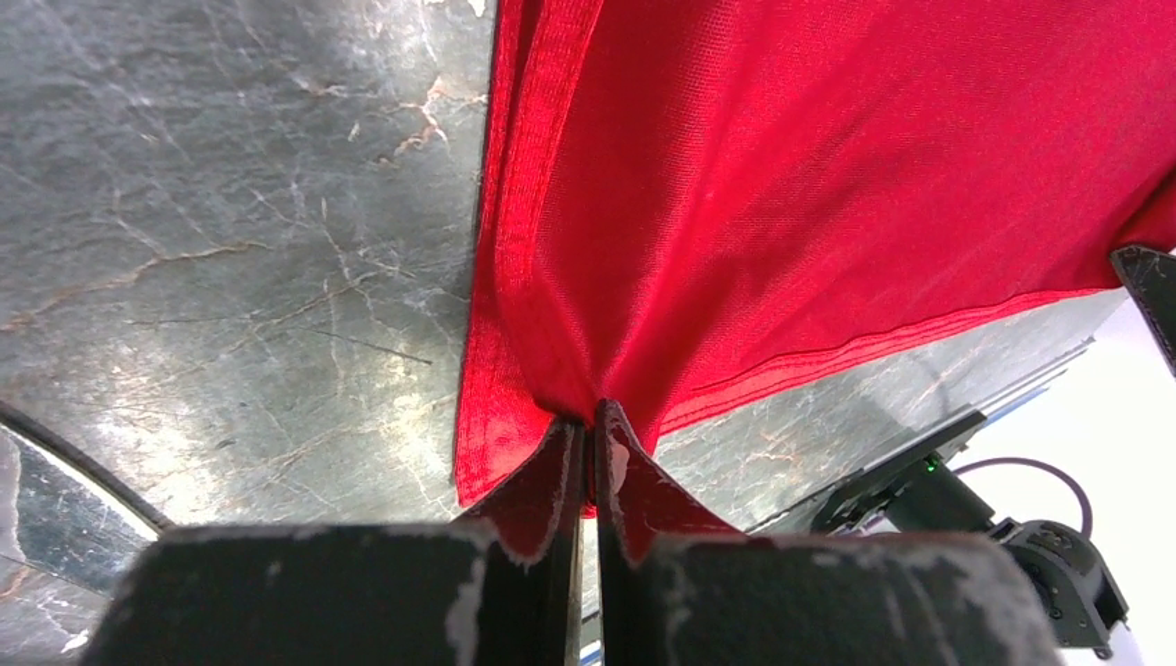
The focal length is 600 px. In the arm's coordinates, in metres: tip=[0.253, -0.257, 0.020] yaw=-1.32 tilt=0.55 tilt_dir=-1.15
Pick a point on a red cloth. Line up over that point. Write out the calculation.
Red cloth: at (810, 181)
Where the gripper would land: (566, 379)
Gap right in the picture ≈ 0.075 m
Gap up in the picture ≈ 0.034 m
Picture right, in the arm's axes = (cos(yaw), sin(yaw)) = (cos(-1.32), sin(-1.32)) = (0.248, -0.969)
Picture up, in the arm's axes = (-sin(yaw), cos(yaw)) = (0.969, 0.248)
Move = gap right · picture right + gap up · picture up = 0.075 · (0.248, -0.969) + 0.034 · (0.969, 0.248) = (0.052, -0.064) m
New position = tip + move = (0.253, -0.257) + (0.052, -0.064) = (0.305, -0.321) m
Distance to move = √(0.052² + (-0.064)²) = 0.082 m
Lined up before the move (within 0.02 m)? 0.082 ≥ 0.02, so no
